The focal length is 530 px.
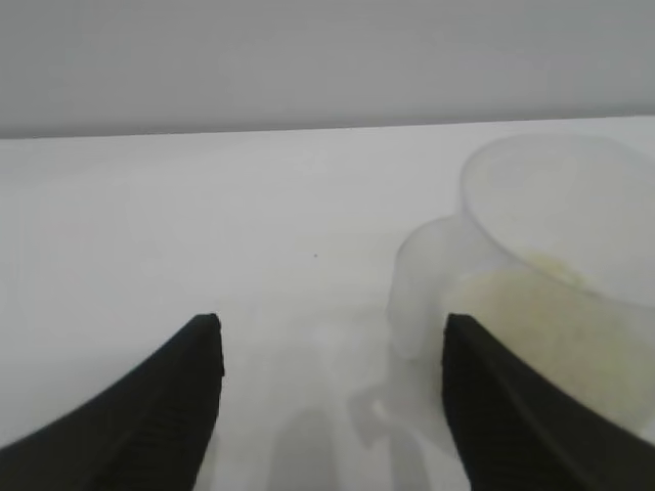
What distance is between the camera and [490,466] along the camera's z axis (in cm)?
9.4

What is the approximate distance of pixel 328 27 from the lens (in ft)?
0.943

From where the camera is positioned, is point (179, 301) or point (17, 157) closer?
point (179, 301)

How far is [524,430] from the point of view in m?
0.079

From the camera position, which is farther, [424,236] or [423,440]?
[424,236]

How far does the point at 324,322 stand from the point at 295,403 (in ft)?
0.117

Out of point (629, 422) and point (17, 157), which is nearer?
point (629, 422)

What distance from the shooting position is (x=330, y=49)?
296 millimetres

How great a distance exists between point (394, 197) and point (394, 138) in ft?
0.206

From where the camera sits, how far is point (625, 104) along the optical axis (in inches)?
13.86

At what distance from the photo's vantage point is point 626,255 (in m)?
0.193

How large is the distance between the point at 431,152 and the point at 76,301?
0.645ft

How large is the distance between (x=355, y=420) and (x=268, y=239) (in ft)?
0.314

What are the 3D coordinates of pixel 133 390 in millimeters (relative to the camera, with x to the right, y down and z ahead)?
(-33, 26, 86)

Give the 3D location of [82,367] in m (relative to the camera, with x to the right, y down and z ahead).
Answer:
(-0.085, 0.046, 0.179)

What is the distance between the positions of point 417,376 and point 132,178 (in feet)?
0.576

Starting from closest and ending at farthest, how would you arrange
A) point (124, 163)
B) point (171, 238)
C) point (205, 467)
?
point (205, 467)
point (171, 238)
point (124, 163)

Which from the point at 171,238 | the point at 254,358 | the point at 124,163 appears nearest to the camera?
the point at 254,358

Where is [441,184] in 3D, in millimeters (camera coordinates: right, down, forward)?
(56, -24, 276)

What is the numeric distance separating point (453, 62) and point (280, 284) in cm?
18.2

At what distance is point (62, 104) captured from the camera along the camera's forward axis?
0.970 ft

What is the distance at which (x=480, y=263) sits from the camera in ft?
0.551

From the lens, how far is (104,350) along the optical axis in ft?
0.607
